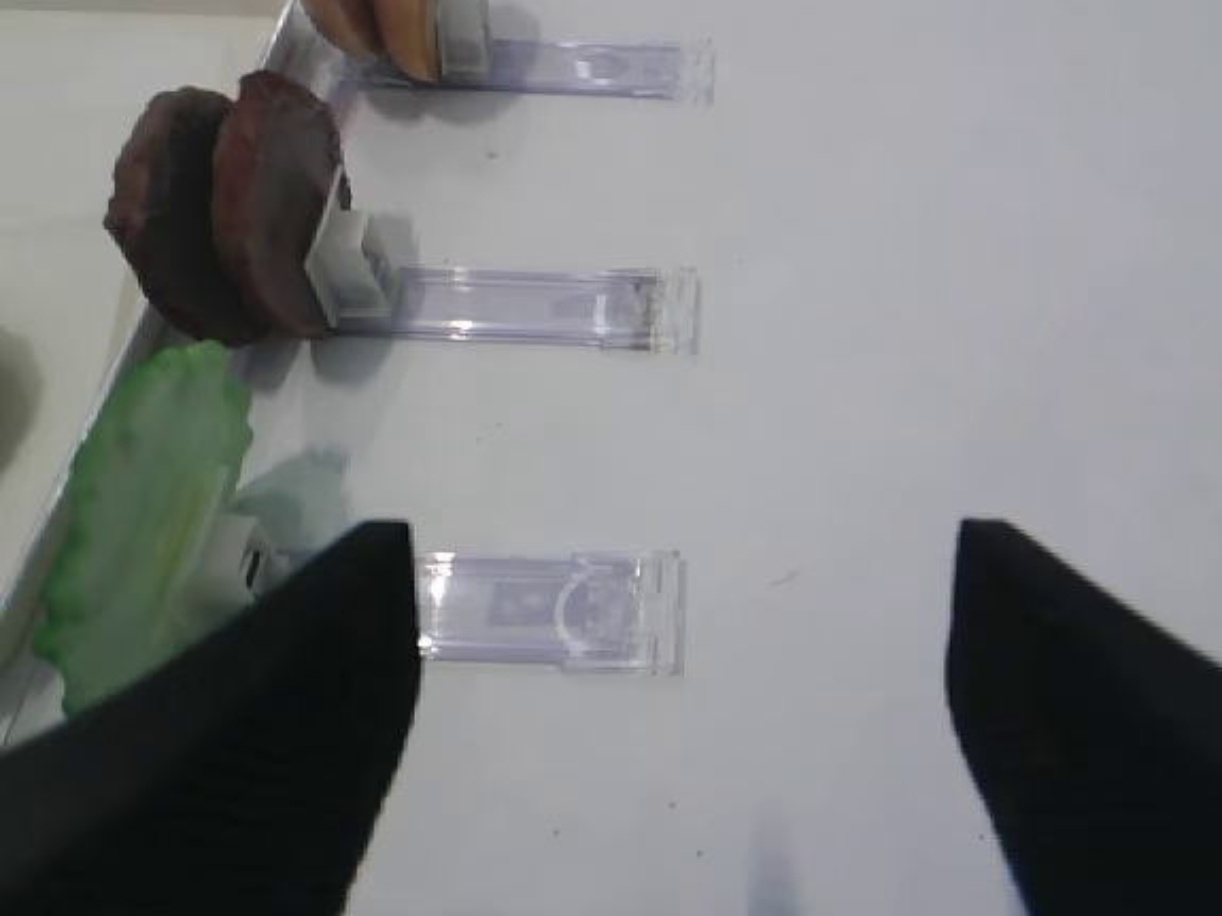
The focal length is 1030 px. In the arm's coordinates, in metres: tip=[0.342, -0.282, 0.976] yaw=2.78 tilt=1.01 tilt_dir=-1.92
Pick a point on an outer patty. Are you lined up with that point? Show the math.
Outer patty: pixel (277, 160)
Spot straight below the gripper: (689, 904)
Error right in the image ≈ -0.136 m
Error up in the image ≈ 0.208 m
Image right, in the arm's axes = (cos(yaw), sin(yaw)) = (cos(2.78), sin(2.78)) = (-0.935, 0.354)
Image up, in the arm's axes = (-sin(yaw), cos(yaw)) = (-0.354, -0.935)
Move = error right · image right + error up · image up = -0.136 · (-0.935, 0.354) + 0.208 · (-0.354, -0.935) = (0.054, -0.243) m
Goal = tip + move = (0.342, -0.282) + (0.054, -0.243) = (0.396, -0.525) m
Length of the move = √(0.054² + (-0.243)²) = 0.249 m
Lined up (within 0.02 m)? 0.249 ≥ 0.02, so no
